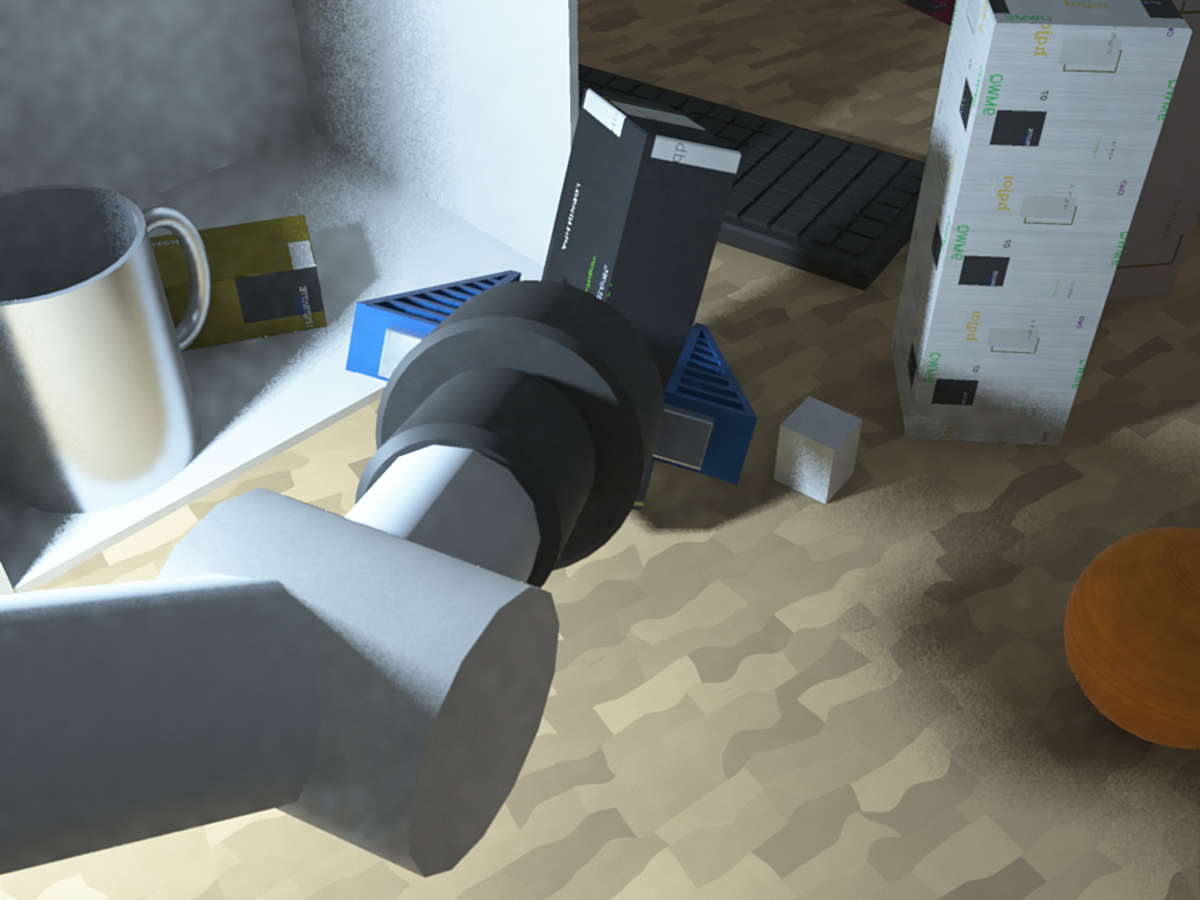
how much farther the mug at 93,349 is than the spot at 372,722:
29.4 cm.
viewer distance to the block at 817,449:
55.3 cm.
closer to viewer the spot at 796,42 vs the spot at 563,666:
The spot at 563,666.
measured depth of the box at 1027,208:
51.5 cm.
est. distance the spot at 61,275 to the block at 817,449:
34.9 cm.
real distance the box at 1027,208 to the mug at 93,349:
38.1 cm.
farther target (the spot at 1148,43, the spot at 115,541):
The spot at 115,541.
